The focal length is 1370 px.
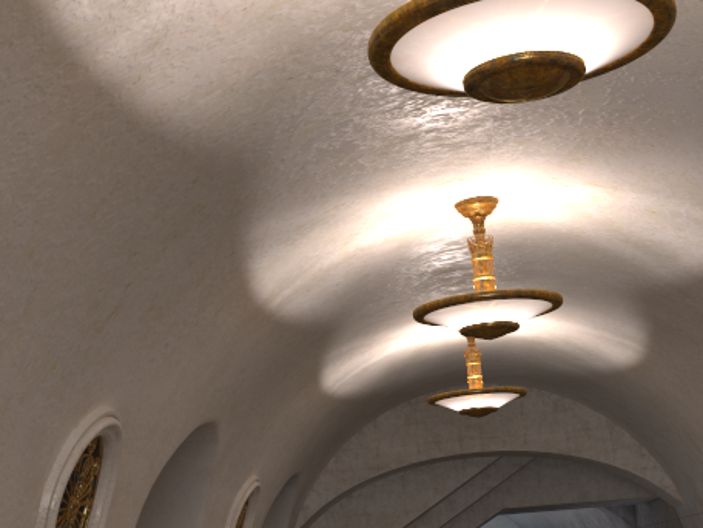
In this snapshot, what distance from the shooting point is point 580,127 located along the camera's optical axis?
7.92 m

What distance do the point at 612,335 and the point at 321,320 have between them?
11.9 ft

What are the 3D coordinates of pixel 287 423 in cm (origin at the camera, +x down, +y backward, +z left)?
(164, -1394, 66)

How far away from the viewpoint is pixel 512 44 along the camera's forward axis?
437cm

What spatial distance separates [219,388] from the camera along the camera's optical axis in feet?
34.1

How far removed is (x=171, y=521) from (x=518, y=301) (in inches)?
177

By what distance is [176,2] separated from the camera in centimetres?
512

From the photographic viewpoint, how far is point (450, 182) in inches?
351

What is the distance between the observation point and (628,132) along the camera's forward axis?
311 inches

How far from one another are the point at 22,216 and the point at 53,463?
225 cm

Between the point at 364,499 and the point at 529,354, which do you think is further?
the point at 364,499

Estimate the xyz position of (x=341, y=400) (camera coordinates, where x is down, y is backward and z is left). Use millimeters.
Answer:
(1556, -15539, 117)

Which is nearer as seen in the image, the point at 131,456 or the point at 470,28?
the point at 470,28

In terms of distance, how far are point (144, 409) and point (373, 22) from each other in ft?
11.9

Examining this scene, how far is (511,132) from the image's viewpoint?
8021 millimetres

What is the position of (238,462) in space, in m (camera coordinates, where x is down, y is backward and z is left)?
(1.85, -12.67, 1.06)

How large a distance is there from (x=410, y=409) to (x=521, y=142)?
10.9m

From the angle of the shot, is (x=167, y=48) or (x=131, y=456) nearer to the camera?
(x=167, y=48)

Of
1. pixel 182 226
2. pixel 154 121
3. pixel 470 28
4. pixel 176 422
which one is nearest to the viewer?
pixel 470 28

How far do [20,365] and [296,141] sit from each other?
187 cm

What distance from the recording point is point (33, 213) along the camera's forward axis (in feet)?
18.4

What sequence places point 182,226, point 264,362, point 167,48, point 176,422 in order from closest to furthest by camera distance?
point 167,48
point 182,226
point 176,422
point 264,362

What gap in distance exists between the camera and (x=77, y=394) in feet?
24.1
